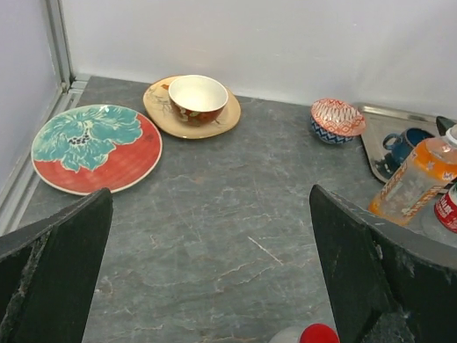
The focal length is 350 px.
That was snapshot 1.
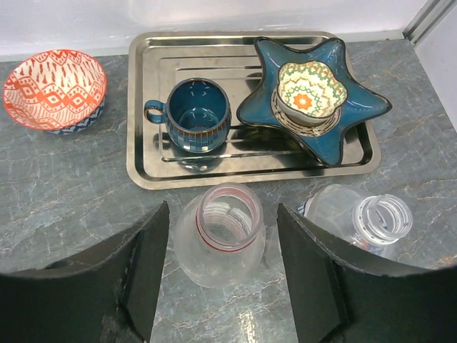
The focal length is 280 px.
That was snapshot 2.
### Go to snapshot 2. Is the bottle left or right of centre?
right

